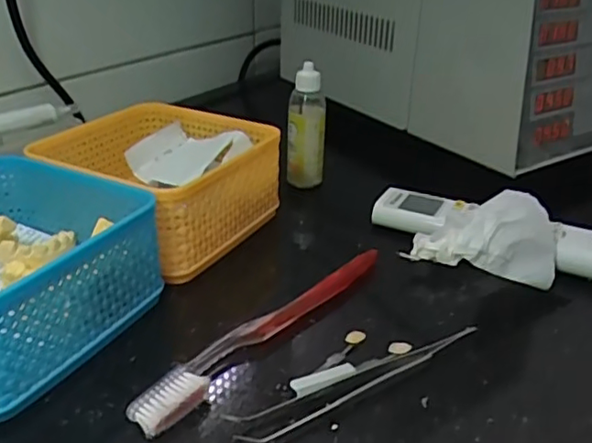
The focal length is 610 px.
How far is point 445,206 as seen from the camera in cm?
47.6

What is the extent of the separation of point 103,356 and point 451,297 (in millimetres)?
207

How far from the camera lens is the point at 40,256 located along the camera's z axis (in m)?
0.36

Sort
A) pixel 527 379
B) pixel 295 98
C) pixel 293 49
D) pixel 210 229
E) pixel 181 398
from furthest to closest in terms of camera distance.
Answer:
pixel 293 49 → pixel 295 98 → pixel 210 229 → pixel 527 379 → pixel 181 398

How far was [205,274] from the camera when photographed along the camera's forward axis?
383mm

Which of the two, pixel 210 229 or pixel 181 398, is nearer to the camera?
pixel 181 398

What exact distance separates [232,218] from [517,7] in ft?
0.91

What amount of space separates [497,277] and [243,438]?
0.20 meters

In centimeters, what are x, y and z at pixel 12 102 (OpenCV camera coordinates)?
(-26.3, -11.1, 56.4)

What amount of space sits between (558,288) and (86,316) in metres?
0.30

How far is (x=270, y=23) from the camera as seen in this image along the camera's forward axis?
0.77 m

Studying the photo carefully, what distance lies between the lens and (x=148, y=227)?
1.070 ft

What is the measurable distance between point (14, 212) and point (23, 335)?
15.0cm

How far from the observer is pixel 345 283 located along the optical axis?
0.37m

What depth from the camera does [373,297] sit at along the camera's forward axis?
1.214 ft

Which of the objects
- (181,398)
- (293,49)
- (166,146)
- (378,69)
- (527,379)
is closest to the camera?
(181,398)

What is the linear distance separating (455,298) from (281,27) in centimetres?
47.1

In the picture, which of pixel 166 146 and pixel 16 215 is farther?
pixel 166 146

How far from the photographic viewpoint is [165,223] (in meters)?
0.35

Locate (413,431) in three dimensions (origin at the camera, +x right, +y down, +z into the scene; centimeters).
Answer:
(5.3, 9.4, 27.2)

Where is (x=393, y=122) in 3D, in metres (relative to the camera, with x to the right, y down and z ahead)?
(0.097, -0.098, 0.603)

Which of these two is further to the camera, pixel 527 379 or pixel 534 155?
pixel 534 155

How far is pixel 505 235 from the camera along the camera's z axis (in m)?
0.39
